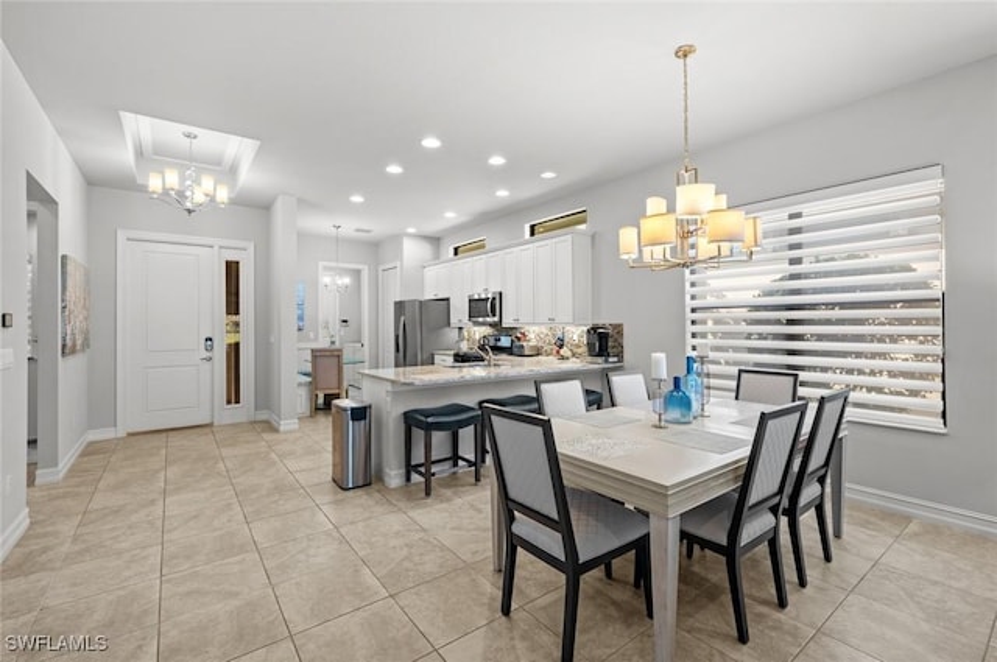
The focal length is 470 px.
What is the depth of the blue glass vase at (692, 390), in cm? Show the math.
Edges: (685, 357), (700, 414)
Actual span ≈ 34.7 cm
Span in pixels = √((700 - 685)² + (414 - 357)²) = 59 px
Depth = focal length × actual span / span in pixels = 470 × 34.7 / 59 = 276.4 cm
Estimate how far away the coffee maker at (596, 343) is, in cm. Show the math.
Edges: (598, 325), (598, 357)
Actual span ≈ 34.6 cm
Span in pixels = 357 - 325 = 32 px
Depth = focal length × actual span / span in pixels = 470 × 34.6 / 32 = 508.2 cm
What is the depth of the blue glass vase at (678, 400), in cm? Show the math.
Edges: (678, 375), (678, 423)
Actual span ≈ 26.5 cm
Span in pixels = 423 - 375 = 48 px
Depth = focal length × actual span / span in pixels = 470 × 26.5 / 48 = 259.5 cm
